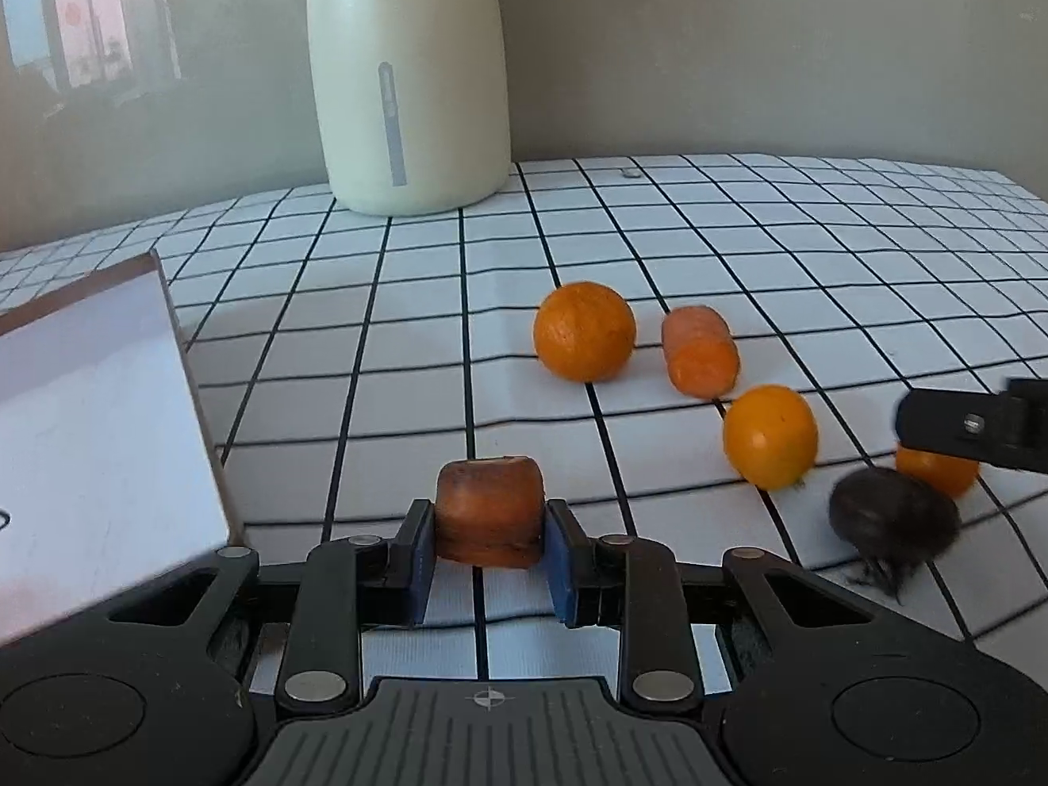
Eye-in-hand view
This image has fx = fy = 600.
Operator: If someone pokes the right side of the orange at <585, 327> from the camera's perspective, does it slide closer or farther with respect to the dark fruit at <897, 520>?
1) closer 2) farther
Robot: 2)
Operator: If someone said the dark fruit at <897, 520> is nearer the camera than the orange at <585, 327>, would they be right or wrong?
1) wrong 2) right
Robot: 2)
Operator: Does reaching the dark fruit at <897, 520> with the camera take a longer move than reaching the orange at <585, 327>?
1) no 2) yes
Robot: 1)
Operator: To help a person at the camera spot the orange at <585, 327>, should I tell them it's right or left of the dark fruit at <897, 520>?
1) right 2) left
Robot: 2)
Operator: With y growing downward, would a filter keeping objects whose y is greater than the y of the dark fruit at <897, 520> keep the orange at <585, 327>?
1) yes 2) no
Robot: 2)
